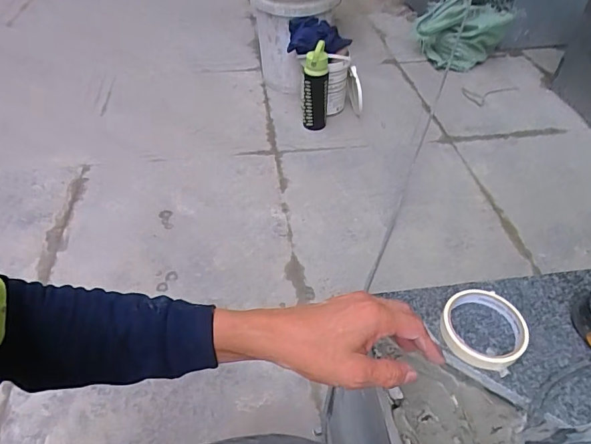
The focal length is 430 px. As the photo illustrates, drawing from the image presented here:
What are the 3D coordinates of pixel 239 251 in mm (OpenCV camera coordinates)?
(-147, 77, 1124)

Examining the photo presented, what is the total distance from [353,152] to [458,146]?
0.389m

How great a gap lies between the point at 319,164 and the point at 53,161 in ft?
2.810

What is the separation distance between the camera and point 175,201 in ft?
4.132

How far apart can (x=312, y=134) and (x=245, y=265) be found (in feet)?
2.240

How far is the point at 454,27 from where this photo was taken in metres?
1.997

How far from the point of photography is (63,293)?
1.238 feet

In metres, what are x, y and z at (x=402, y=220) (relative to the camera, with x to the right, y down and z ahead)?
(0.311, -0.005, 1.237)

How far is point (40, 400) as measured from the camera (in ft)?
2.726

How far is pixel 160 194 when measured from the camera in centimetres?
127.9

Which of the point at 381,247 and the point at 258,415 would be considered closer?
the point at 258,415

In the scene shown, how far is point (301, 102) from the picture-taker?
157.8 cm

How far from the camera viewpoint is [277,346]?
0.348 meters

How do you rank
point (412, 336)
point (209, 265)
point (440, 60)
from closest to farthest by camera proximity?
1. point (412, 336)
2. point (209, 265)
3. point (440, 60)

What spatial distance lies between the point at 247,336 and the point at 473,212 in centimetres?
109.9

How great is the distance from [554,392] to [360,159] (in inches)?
42.65

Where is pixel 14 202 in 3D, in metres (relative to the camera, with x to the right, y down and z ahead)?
(-0.825, -0.058, 1.253)

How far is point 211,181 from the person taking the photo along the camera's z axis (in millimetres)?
1323

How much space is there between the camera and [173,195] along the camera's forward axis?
1.279 metres

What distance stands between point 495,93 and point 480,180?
0.694m

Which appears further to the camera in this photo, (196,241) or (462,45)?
(462,45)

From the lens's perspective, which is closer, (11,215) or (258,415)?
(258,415)

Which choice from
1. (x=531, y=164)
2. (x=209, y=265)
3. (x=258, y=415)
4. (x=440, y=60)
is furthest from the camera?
(x=440, y=60)
